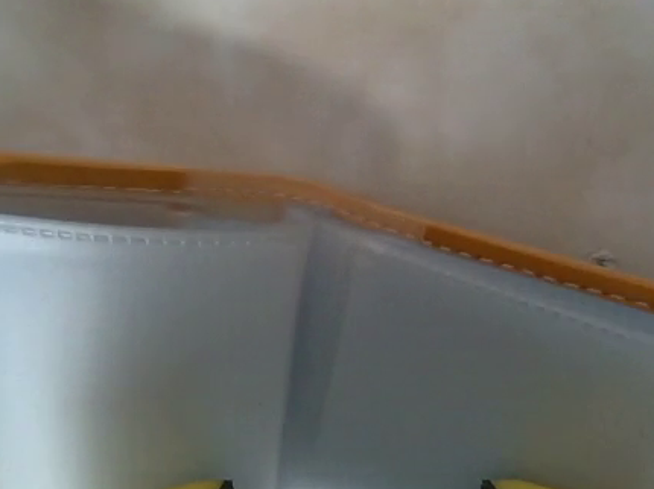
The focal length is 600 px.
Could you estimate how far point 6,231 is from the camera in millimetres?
74

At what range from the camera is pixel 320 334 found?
91 mm

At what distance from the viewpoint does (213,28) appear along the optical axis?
4.05 inches

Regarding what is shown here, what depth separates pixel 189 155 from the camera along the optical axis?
0.110 meters

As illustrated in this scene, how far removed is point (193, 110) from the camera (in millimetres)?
107

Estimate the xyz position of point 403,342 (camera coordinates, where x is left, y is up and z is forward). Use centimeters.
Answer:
(-1.2, -1.5, 8.9)

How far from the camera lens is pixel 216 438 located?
89 mm

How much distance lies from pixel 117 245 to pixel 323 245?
2.9 centimetres

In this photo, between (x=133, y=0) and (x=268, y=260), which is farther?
(x=133, y=0)

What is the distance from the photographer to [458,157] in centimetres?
9.1

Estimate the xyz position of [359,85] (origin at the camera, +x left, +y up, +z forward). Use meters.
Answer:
(-0.005, 0.025, 0.095)

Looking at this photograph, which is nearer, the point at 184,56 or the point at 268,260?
the point at 268,260

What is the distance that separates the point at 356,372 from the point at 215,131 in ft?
0.159

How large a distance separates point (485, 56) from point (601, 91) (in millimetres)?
17

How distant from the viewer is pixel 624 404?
3.20 inches

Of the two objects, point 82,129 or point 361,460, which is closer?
point 361,460

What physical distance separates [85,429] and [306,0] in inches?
2.82
